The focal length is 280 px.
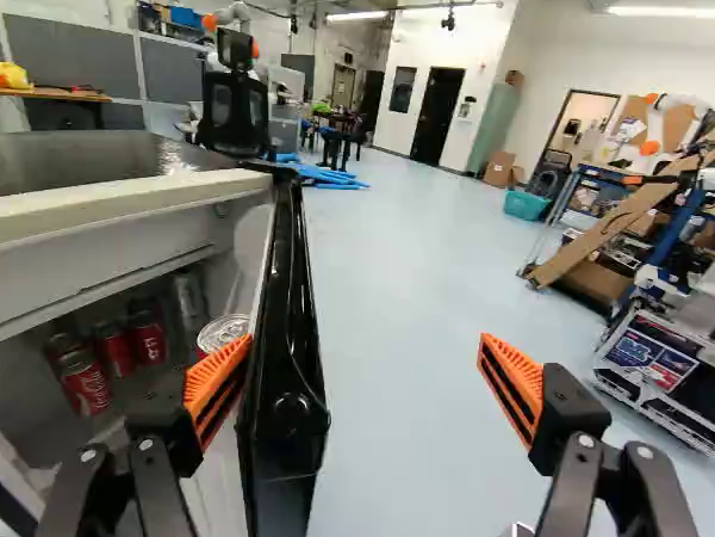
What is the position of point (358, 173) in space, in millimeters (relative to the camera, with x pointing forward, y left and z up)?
(4574, -11, 1498)

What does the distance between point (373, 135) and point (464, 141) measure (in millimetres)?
2725

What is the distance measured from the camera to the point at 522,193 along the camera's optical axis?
3.844m

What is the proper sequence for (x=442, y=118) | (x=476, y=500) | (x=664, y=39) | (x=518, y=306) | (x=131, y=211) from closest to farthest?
(x=131, y=211), (x=476, y=500), (x=518, y=306), (x=664, y=39), (x=442, y=118)

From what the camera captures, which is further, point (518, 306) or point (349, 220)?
point (349, 220)

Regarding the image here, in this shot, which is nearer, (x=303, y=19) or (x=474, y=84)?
(x=474, y=84)

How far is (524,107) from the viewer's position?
565.0 centimetres

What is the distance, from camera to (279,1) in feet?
22.070

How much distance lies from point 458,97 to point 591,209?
3.701 m

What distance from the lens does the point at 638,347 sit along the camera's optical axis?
44.45 inches

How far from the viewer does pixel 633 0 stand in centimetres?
430.7

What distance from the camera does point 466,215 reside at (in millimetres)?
3597

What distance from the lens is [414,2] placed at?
618.4 centimetres

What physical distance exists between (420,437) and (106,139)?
1.080 m

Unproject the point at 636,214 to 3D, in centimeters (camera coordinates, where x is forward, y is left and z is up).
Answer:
(168.7, -171.4, 33.3)

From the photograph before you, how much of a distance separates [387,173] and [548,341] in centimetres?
408.0

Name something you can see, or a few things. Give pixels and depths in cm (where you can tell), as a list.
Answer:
- door [284,374]
- red can [85,383]: 45.8 cm

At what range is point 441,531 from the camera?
0.691 m
